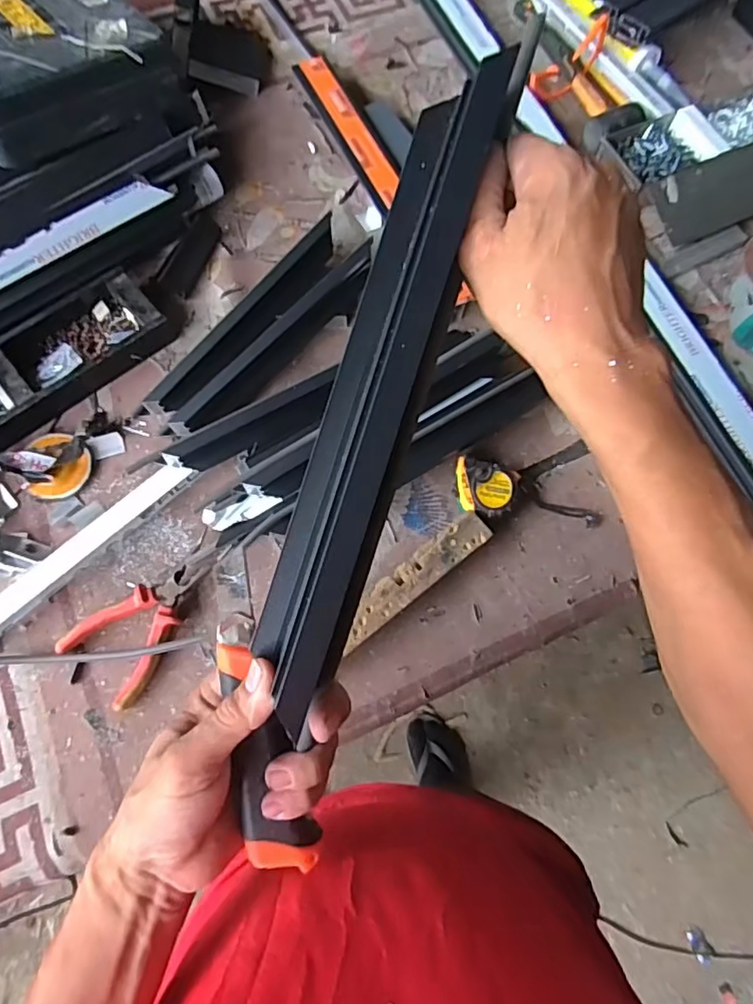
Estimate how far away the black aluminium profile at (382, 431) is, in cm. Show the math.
Endpoints: (488, 57), (272, 745)
Real size ≈ 35.4 cm
Size in pixels = √((488 - 272)² + (745 - 57)²) = 721 px
Focal length ≈ 580 px
Depth = focal length × real size / size in pixels = 580 × 35.4 / 721 = 28.5 cm
